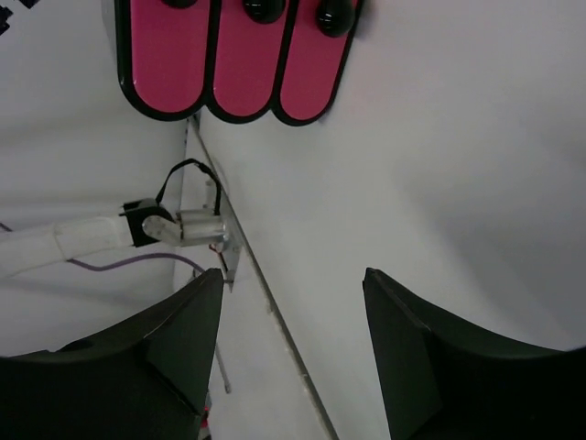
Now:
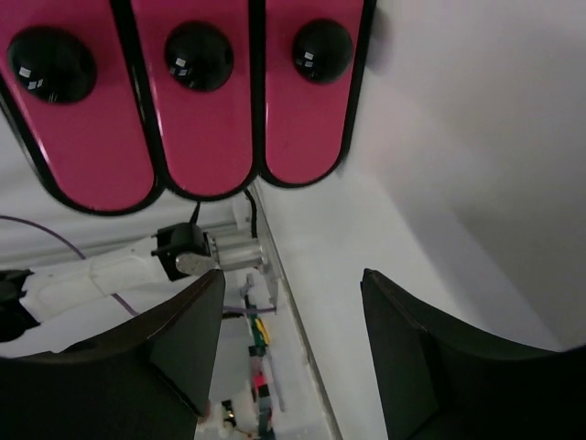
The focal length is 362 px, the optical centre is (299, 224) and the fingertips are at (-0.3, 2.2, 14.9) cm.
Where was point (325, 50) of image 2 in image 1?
[339, 12]
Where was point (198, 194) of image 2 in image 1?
[227, 113]
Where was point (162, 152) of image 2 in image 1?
[213, 71]
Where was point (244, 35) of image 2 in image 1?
out of view
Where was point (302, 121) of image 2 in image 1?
[311, 66]
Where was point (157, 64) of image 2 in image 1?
out of view
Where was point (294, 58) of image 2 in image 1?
[317, 15]
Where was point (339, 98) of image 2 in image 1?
[336, 54]
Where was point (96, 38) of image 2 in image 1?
out of view
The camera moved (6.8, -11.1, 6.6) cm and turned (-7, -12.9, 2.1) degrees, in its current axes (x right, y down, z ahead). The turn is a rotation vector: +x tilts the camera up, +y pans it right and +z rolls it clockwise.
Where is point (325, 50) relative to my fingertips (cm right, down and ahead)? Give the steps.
Match in image 1: (339, 12)
Lens distortion: small
With the camera's turn undone = (339, 12) rotated by (7, 12.9, -2.1) degrees = (423, -69)
Disparity in y = -69 − 50 = -119 px
Pixels from centre = -69 − 224 = -293 px
Depth = (focal length × move down − pixels from centre × move ahead) / disparity = (362 × (-11.1) − (-293) × 6.6) / (-119) = (-4018.2 − (-1933.8)) / (-119) = -2084.4 / (-119) = 17.5 cm
Right of the camera = (x − centre x) × depth / focal length = (325 − 299) × 17.5 / 362 = 1.3 cm
Down from the camera = (y − centre y) × depth / focal length = (50 − 224) × 17.5 / 362 = -8.4 cm
From the fingertips = (right, down, depth) − fingertips = (1.3, -8.4, 17.5) − (-0.3, 2.2, 14.9) = (1.6, -10.6, 2.6) cm
Between the fingers? no
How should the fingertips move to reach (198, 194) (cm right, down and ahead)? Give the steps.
Match in image 1: (227, 113)
Lens distortion: small
With the camera's turn undone = (227, 113) rotated by (7, 12.9, -2.1) degrees = (303, 67)
Disparity in y = 67 − 194 = -127 px
Pixels from centre = 67 − 224 = -157 px
Depth = (focal length × move down − pixels from centre × move ahead) / disparity = (362 × (-11.1) − (-157) × 6.6) / (-127) = (-4018.2 − (-1036.2)) / (-127) = -2982 / (-127) = 23.5 cm
Right of the camera = (x − centre x) × depth / focal length = (198 − 299) × 23.5 / 362 = -6.6 cm
Down from the camera = (y − centre y) × depth / focal length = (194 − 224) × 23.5 / 362 = -1.9 cm
From the fingertips = (right, down, depth) − fingertips = (-6.6, -1.9, 23.5) − (-0.3, 2.2, 14.9) = (-6.3, -4.1, 8.6) cm
Between the fingers? no
